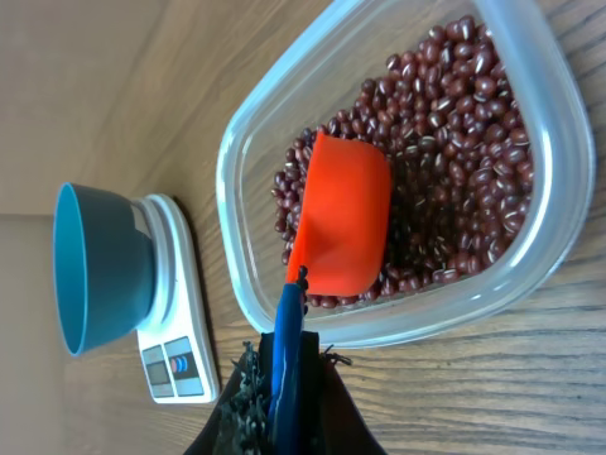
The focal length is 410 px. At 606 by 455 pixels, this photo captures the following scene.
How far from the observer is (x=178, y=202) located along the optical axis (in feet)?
1.462

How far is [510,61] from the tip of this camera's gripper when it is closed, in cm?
9.2

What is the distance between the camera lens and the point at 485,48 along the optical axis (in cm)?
14.0

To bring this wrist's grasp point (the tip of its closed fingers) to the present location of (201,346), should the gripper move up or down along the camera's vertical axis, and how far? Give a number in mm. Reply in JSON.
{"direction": "down", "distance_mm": 74}

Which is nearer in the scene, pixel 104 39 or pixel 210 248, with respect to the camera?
pixel 210 248

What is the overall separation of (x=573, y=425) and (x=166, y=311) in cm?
33.8

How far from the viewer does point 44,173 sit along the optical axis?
0.833m

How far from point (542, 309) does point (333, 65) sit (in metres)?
0.130

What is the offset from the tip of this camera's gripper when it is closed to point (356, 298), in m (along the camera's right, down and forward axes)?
(0.026, -0.001, 0.101)

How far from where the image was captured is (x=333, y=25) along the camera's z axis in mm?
151

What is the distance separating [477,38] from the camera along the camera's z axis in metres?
0.142

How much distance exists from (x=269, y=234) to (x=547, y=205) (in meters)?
0.144

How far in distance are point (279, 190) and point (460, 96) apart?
104 mm

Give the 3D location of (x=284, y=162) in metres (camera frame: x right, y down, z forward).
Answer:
(-0.010, -0.035, 0.222)

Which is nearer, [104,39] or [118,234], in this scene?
[118,234]

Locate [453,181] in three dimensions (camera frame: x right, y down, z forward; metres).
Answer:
(0.059, -0.018, 0.160)

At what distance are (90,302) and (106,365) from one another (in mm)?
418

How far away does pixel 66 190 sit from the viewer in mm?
404

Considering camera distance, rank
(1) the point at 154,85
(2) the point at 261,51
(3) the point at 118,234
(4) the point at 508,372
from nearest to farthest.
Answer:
(4) the point at 508,372 → (2) the point at 261,51 → (3) the point at 118,234 → (1) the point at 154,85

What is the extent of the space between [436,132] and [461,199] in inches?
1.11

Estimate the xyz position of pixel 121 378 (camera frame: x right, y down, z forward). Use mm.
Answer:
(-273, 227, 613)

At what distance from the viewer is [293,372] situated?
0.248ft

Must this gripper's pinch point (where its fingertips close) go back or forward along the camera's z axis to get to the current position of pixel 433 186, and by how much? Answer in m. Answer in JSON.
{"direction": "forward", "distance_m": 0.071}

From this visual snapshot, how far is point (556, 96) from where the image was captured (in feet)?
0.316

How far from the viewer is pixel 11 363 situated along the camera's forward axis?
975mm

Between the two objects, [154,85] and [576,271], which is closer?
[576,271]

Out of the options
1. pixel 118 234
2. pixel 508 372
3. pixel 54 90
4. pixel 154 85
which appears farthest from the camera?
pixel 54 90
